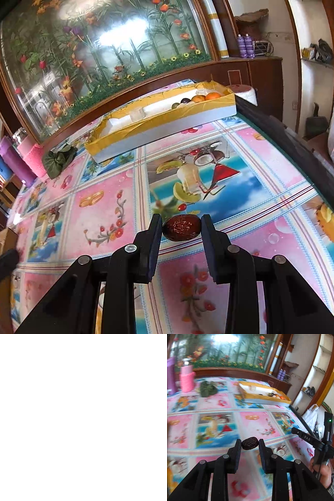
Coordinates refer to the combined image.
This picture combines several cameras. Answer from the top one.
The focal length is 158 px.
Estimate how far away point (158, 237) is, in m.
0.100
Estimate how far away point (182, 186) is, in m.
0.186
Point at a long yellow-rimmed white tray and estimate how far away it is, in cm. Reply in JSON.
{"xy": [156, 123], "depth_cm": 25.0}
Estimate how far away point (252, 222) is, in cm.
13.0
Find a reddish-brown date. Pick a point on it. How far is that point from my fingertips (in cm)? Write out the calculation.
Where the fingertips would meet: pixel (181, 220), depth ≈ 12.9 cm
Reddish-brown date: pixel (181, 228), depth ≈ 11.5 cm
Ahead = object depth - fingertip depth = 11.5 - 12.9 = -1.4 cm
Right of the fingertips ≈ 0.0 cm
Down from the fingertips ≈ 0.2 cm
Straight-line distance = √(ahead² + right² + down²) = √((-1.4)² + 0.0² + 0.2²) = 1.4 cm
